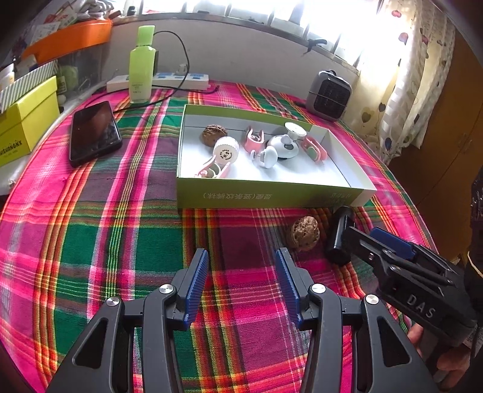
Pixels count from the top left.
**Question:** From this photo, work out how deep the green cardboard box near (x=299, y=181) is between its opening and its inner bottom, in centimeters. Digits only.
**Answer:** 3.6

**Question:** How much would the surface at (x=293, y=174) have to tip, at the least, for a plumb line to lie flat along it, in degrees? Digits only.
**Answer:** 89

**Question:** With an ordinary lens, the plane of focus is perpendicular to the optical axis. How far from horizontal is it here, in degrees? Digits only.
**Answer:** 44

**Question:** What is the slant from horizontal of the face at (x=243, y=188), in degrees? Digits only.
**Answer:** 88

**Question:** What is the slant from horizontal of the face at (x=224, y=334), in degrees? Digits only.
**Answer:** 0

